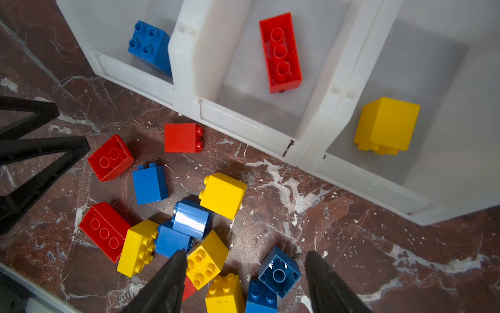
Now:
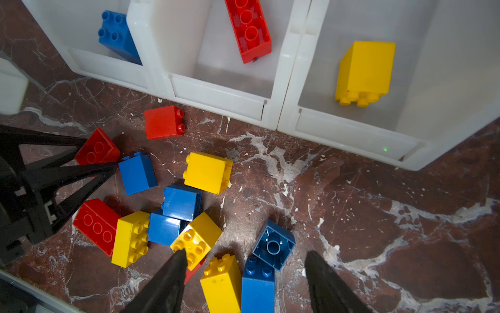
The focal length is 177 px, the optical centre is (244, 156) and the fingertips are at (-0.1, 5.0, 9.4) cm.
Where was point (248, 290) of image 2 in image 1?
out of view
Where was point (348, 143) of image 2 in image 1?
[363, 191]
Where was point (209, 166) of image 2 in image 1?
[227, 192]
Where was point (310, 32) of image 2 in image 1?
[350, 95]
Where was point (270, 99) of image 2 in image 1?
[298, 141]
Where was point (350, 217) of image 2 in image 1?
[352, 254]
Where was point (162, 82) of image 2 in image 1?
[191, 105]
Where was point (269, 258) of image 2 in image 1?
[273, 285]
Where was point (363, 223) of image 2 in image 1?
[364, 261]
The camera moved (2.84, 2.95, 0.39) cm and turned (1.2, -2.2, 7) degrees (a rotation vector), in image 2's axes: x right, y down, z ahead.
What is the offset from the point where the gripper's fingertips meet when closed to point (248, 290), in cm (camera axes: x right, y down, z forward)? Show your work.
Match in image 1: out of view, so can't triangulate
Estimated depth ≈ 17.1 cm
Right of the camera ≈ 0.5 cm
Down from the camera ≈ 12.1 cm
From the fingertips = (right, down, depth) − fingertips = (0.5, 12.1, 17.1) − (-0.1, 5.0, 9.4) = (0.6, 7.1, 7.7) cm
Would closing now pinch that exact spot? no
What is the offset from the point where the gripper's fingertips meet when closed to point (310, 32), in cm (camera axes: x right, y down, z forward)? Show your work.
Match in image 1: (350, 95)
Lens distortion: small
Corrected for the turn = (350, 95) rotated by (-1.2, 2.2, -7) degrees = (350, 85)
Shift in y = 85 − 32 = 53 px
Pixels from centre = 85 − 156 = -71 px
Depth = (focal length × move down − pixels from centre × move ahead) ÷ shift = (177 × 2.95 − (-71) × 0.39) ÷ 53 = (522.15 − (-27.69)) ÷ 53 = 549.84 ÷ 53 = 10.4 cm
Right of the camera ≈ 3.9 cm
Down from the camera ≈ -6.9 cm
From the fingertips = (right, down, depth) − fingertips = (3.9, -6.9, 10.4) − (-0.1, 5.0, 9.4) = (4.0, -11.9, 1.0) cm
Would closing now pinch that exact spot? no
